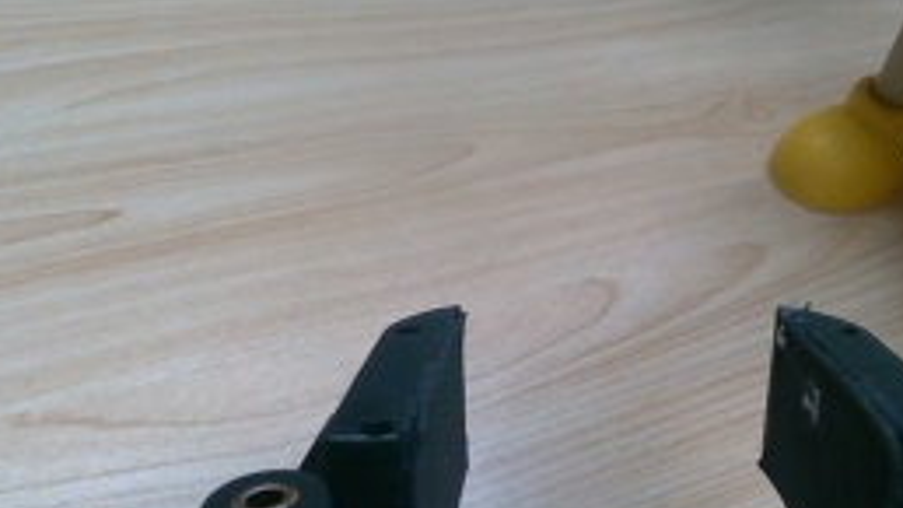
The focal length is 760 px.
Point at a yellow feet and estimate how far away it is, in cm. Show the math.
Position in the image: (838, 155)
Edge pixels: (820, 208), (871, 81)
Size in pixels = √((871 - 820)² + (208 - 81)²) = 137 px
Actual size ≈ 4.1 cm
Distance from the camera = focal length × actual size / size in pixels = 760 × 4.1 / 137 = 22.7 cm
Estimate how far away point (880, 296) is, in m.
0.218
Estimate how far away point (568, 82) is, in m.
0.258
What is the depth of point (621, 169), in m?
0.235
